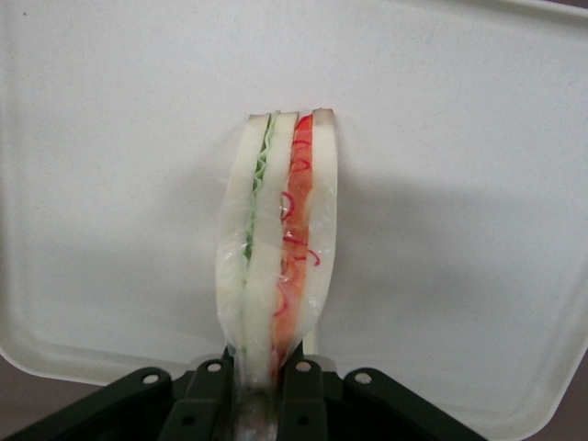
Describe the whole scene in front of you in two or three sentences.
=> A sandwich in clear wrapping is at the ends of my black gripper fingers, with its layered filling showing between slices of white bread. Behind it is a white tray with rounded corners and nothing else in it. A little of a darker surface shows past the tray's edges.
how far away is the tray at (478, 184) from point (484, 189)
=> I'd say 0.5 cm.
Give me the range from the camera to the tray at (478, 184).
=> Around 20.6 cm.
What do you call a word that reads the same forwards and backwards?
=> A palindrome
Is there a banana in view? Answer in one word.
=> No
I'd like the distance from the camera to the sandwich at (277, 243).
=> Maybe 13.4 cm.
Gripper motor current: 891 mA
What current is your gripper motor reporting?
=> 891 mA
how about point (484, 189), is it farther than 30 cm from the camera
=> no
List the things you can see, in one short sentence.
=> I can see a wrapped sandwich, a white tray and black gripper fingers.
